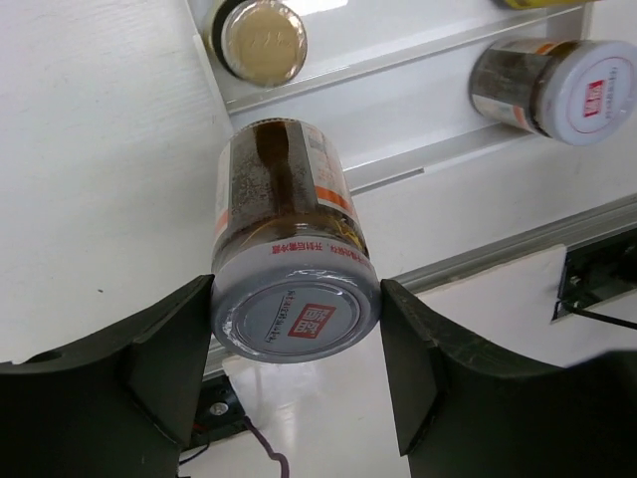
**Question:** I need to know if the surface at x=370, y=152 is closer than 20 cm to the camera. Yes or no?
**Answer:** no

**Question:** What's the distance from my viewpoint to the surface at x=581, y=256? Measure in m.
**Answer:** 0.462 m

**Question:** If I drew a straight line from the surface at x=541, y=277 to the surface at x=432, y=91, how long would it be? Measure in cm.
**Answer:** 28.5 cm

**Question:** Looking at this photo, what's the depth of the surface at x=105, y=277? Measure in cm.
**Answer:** 33.1 cm

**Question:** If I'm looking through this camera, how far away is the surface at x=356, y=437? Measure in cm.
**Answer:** 53.6 cm

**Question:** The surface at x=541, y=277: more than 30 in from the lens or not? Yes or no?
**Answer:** no

